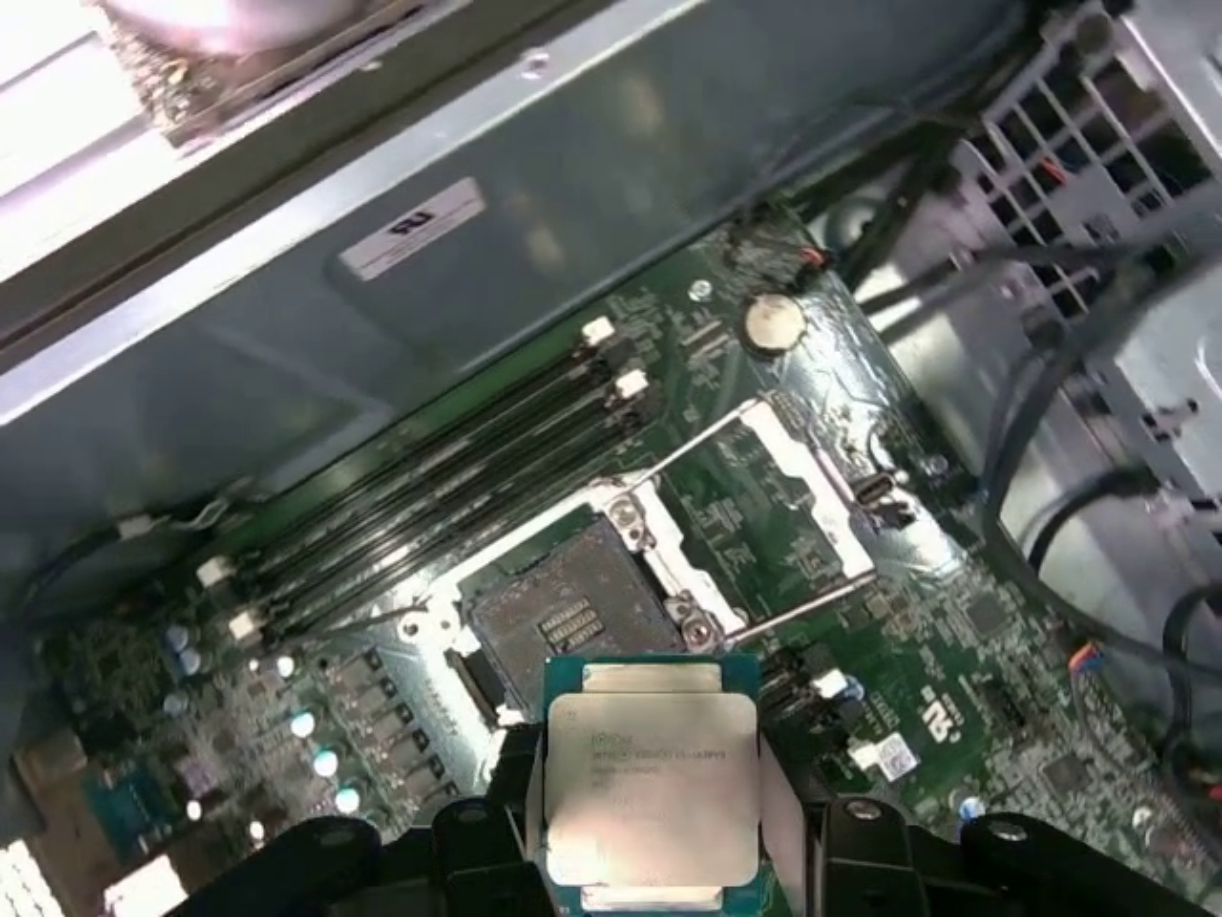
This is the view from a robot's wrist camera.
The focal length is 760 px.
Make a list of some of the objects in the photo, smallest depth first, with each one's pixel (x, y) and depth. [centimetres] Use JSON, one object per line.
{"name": "black cable", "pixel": [1125, 300], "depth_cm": 19.0}
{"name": "black cable", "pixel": [1077, 681], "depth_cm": 24.0}
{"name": "black cable", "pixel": [1177, 625], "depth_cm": 24.3}
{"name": "black cable", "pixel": [1070, 258], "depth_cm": 24.8}
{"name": "green computer motherboard", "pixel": [638, 476], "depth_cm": 25.9}
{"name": "black cable", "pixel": [1131, 482], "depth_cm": 26.7}
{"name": "black cable", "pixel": [1016, 377], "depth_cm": 27.6}

